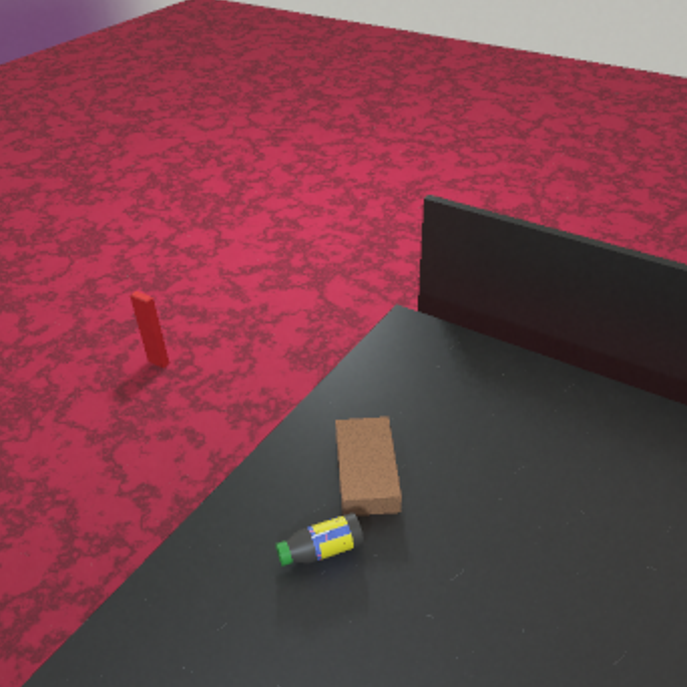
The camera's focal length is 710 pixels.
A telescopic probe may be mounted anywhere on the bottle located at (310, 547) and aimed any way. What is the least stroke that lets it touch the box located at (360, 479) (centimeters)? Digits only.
1.7
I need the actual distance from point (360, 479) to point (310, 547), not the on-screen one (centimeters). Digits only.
13.3
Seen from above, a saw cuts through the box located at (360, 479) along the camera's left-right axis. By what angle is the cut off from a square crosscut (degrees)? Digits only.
3
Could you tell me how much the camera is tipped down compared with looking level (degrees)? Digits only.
39
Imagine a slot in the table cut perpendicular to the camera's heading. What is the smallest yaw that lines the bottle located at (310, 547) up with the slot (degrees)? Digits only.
21
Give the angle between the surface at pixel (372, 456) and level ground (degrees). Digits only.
0
